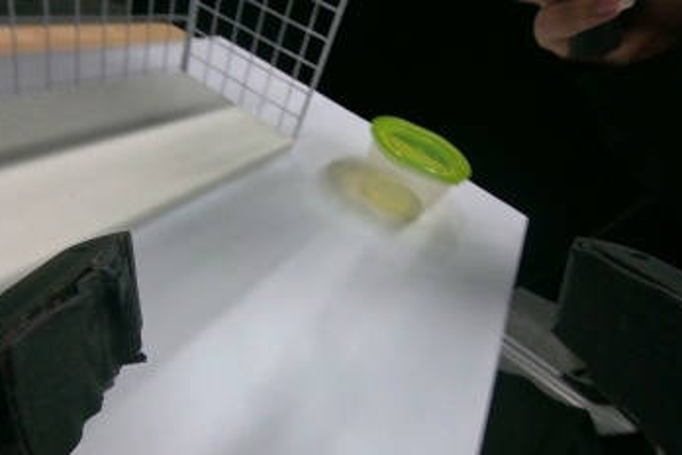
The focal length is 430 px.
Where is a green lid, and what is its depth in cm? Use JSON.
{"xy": [410, 144], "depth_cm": 41.4}
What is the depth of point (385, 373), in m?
0.267
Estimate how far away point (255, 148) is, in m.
0.393
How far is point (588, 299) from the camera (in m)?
0.080
